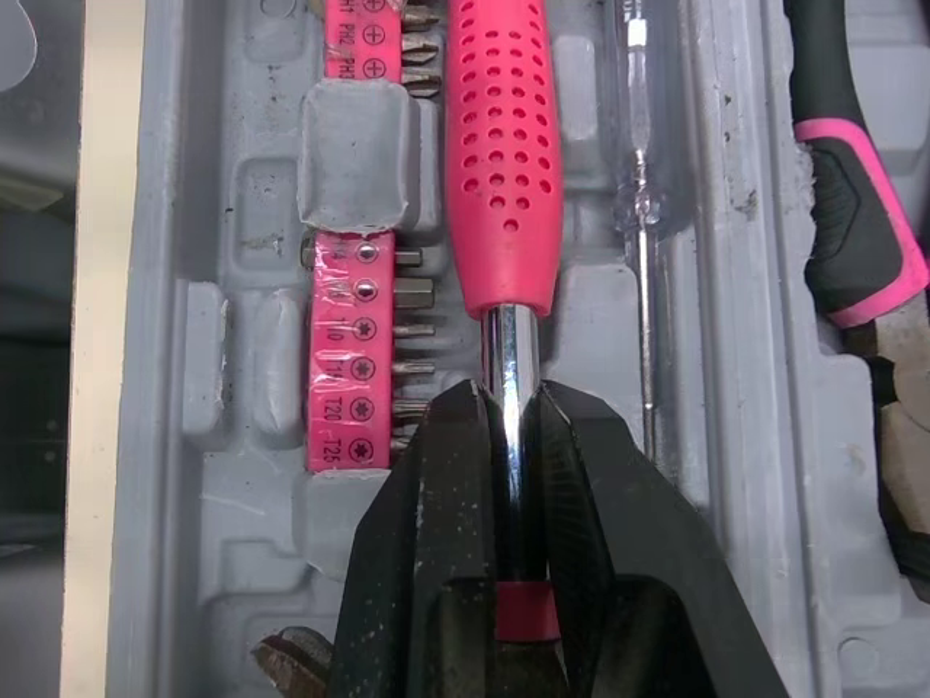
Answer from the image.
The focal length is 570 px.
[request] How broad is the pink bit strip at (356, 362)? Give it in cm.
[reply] 1.6 centimeters
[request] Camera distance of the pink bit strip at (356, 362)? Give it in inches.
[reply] 4.3 inches
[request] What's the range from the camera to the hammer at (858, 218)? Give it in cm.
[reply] 11.4 centimeters
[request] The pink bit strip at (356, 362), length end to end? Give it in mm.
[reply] 45 millimeters
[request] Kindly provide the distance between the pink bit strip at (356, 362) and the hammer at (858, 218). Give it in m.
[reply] 0.105 meters
